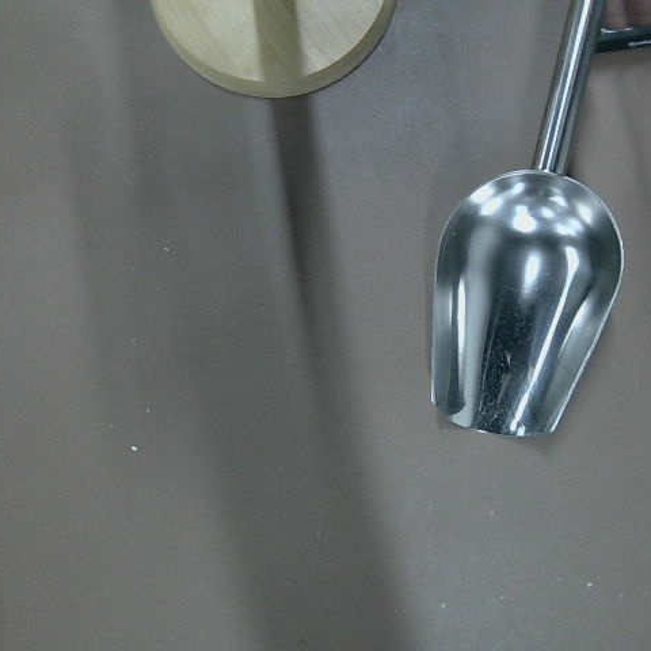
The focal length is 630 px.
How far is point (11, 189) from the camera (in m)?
0.38
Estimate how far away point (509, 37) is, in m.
0.37
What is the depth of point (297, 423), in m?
0.37
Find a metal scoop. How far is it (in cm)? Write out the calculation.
Location: (525, 319)
Edge pixels: (461, 202), (617, 228)
Apparent size = sqrt((617 - 461)^2 + (228 - 202)^2) = 158 px
Physical size ≈ 8.2 cm
Depth = focal length * physical size / apparent size = 630 * 8.2 / 158 = 32.7 cm
